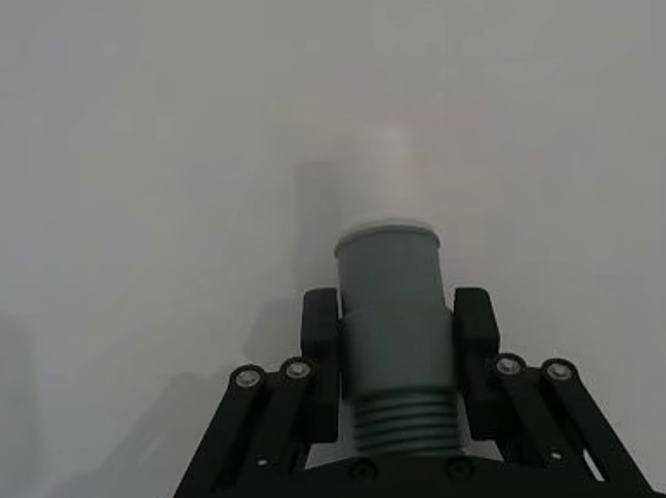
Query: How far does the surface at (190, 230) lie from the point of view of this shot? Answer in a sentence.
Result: That's 0.206 m.
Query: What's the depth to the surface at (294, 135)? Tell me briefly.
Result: Estimated at 0.216 m.
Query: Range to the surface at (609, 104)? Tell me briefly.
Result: Maybe 0.205 m.
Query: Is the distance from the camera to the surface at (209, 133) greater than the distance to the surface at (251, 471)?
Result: Yes.
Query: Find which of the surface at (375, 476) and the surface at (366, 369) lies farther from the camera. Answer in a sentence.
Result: The surface at (366, 369) is more distant.
